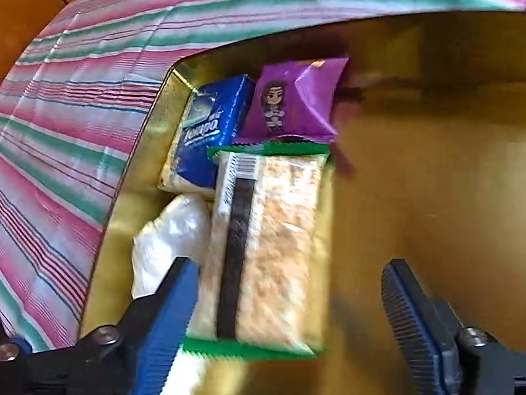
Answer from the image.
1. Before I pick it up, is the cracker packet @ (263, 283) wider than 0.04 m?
Yes.
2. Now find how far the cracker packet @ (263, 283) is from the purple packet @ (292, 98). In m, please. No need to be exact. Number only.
0.09
